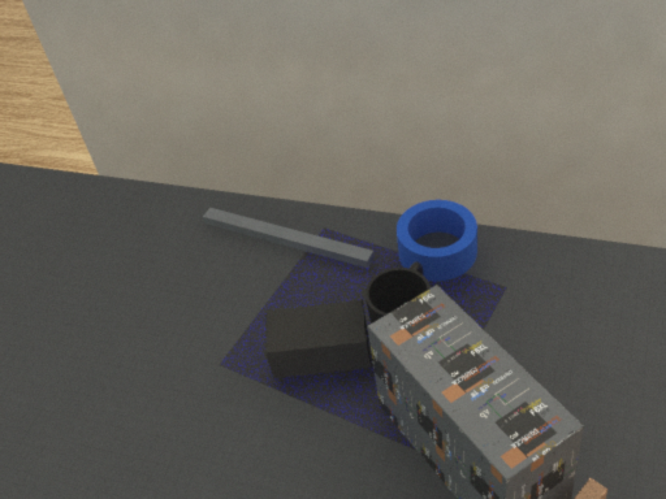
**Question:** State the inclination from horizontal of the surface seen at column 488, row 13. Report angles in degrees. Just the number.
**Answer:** 90

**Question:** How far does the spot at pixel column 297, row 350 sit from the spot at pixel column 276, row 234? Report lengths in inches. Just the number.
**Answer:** 9.5

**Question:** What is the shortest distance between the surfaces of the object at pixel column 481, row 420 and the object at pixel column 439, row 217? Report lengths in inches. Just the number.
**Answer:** 5.4

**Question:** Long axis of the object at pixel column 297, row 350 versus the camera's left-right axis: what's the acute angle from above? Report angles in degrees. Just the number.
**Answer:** 2

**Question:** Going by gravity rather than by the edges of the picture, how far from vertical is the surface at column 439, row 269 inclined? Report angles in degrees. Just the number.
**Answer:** 0

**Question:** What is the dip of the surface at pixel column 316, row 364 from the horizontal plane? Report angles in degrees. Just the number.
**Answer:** 90

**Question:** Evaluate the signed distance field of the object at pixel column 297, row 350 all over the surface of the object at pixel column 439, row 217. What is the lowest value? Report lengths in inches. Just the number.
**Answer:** 4.0

